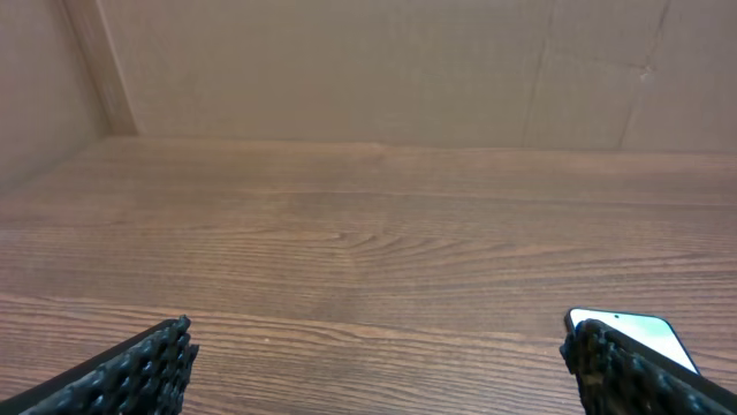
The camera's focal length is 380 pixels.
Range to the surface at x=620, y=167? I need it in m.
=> About 0.530 meters.
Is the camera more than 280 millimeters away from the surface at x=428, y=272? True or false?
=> true
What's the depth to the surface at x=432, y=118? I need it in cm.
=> I'd say 59.1 centimeters.
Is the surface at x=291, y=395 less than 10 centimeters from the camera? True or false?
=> false
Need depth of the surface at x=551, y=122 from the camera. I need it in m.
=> About 0.574 meters.
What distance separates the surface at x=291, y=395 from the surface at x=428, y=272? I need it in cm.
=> I'd say 16.4 centimeters.
